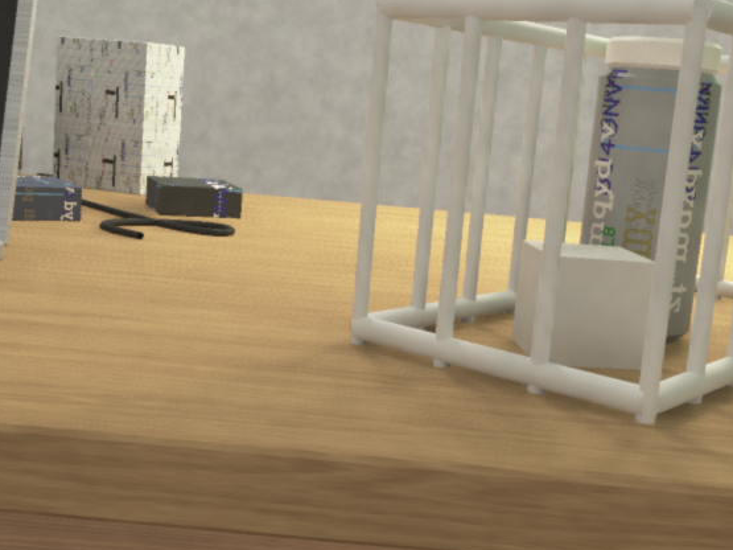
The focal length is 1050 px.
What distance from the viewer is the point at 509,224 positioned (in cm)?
105.5

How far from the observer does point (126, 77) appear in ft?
3.350

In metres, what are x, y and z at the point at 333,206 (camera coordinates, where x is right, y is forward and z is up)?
(-0.034, 1.077, 0.070)

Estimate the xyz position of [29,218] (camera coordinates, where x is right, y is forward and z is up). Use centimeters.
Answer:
(-25.3, 79.4, 4.2)

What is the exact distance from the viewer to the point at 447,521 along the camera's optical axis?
0.336 m

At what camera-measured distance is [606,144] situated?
532 millimetres

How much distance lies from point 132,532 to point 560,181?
156.1cm

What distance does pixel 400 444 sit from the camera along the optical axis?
0.350m

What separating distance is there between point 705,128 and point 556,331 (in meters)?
0.137

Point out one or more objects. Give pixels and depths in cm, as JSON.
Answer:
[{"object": "box", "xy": [116, 113], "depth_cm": 103.0}, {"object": "block", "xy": [588, 304], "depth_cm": 47.4}]

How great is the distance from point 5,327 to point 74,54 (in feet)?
2.093

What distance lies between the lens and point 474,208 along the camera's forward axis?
0.546 metres

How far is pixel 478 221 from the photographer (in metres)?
0.547

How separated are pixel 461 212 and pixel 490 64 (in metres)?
0.121

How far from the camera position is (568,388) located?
1.361 feet

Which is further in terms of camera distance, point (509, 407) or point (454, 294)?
point (454, 294)

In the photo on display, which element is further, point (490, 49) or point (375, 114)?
point (490, 49)

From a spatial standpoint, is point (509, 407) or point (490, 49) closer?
point (509, 407)
